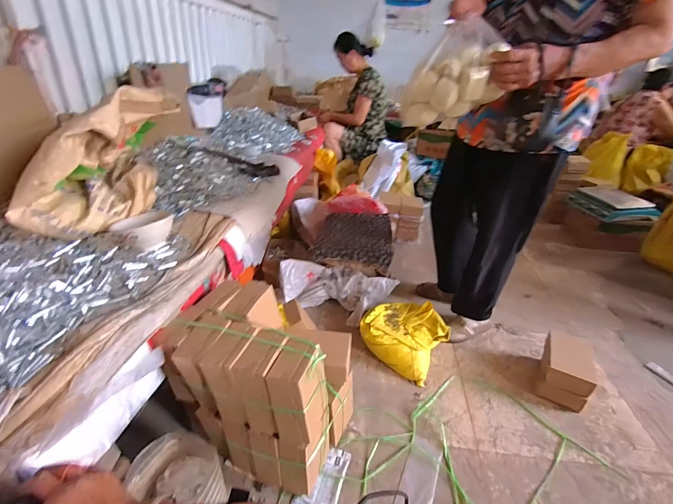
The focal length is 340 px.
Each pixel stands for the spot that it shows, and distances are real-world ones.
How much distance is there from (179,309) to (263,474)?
1.419 feet

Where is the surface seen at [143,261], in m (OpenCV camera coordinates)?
(-0.492, 0.023, 0.885)

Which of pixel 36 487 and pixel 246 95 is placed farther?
pixel 246 95

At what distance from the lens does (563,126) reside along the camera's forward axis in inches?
32.73

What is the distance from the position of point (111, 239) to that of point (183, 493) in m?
0.636

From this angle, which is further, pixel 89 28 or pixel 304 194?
pixel 304 194

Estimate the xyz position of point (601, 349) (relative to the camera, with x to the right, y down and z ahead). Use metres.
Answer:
(0.946, 0.347, 1.191)

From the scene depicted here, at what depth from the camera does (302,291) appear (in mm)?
1387

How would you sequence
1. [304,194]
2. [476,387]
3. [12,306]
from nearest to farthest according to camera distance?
[12,306] < [476,387] < [304,194]

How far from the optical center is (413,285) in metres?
1.567

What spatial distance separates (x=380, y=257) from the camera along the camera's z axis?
125.6 centimetres

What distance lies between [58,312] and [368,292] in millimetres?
926

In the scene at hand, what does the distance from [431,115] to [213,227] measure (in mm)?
683

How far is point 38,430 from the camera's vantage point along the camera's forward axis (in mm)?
487

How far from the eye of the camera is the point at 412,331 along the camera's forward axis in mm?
1145

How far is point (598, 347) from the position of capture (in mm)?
1201

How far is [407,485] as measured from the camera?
2.721 feet

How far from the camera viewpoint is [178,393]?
31.19 inches

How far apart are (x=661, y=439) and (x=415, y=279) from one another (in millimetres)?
966

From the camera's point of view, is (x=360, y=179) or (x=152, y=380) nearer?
(x=152, y=380)

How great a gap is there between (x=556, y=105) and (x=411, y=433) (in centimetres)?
87.6

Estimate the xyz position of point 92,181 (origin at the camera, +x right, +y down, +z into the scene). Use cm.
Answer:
(-66.6, -19.4, 94.7)

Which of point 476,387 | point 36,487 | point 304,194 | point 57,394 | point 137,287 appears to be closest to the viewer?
point 36,487
